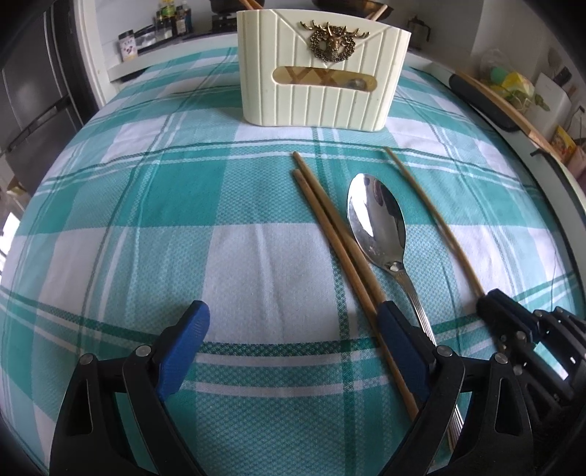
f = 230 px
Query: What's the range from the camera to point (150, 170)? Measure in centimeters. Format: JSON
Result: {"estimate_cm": 17.4}
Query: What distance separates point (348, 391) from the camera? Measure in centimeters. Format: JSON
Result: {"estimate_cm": 9.5}
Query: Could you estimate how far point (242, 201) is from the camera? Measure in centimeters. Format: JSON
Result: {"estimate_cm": 15.7}
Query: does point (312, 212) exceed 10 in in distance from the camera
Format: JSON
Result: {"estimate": false}
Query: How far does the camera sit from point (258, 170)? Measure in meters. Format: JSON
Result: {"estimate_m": 0.174}
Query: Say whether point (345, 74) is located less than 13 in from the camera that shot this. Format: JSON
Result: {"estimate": true}
